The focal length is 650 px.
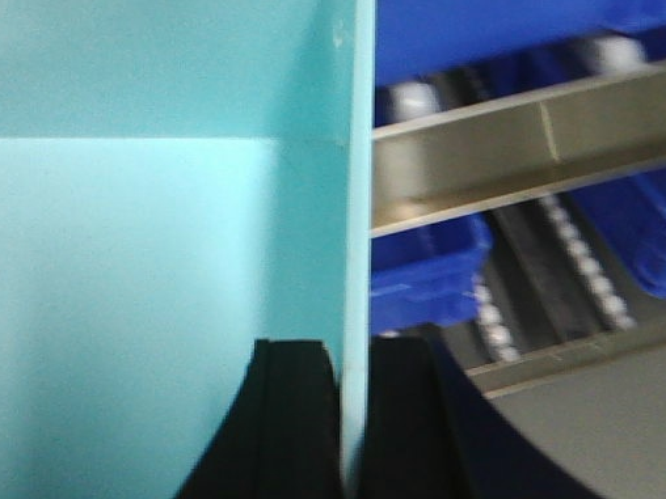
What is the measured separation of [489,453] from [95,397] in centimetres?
15.4

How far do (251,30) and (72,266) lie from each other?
0.095 m

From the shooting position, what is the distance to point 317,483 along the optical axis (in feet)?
0.258

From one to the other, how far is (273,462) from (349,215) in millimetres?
51

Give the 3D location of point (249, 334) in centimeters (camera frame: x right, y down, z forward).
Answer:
(-2.6, 2.7, 20.8)

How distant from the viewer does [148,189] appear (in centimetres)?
22.3

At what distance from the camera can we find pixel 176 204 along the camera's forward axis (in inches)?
8.67

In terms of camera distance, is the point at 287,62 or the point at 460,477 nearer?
the point at 460,477

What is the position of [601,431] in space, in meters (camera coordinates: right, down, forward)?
(0.410, 0.278, 1.015)

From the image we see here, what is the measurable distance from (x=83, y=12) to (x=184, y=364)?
0.365 ft

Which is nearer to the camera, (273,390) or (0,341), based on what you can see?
(273,390)

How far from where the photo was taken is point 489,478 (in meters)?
0.075

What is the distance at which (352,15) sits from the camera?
165mm

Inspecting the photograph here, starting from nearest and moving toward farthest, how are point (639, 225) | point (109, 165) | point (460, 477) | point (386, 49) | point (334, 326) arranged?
1. point (460, 477)
2. point (334, 326)
3. point (109, 165)
4. point (386, 49)
5. point (639, 225)

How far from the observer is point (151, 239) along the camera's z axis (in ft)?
0.709

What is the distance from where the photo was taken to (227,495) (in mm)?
76

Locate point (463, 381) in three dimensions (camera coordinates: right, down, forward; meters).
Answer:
(0.019, 0.019, 0.096)

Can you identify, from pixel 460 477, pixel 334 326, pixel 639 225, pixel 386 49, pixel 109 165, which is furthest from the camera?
pixel 639 225

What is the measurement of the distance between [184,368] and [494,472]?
14.3cm

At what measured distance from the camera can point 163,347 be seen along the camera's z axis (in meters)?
0.205

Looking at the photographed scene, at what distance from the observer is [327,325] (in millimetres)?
194

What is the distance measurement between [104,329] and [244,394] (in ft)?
0.417

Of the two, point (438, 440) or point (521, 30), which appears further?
point (521, 30)
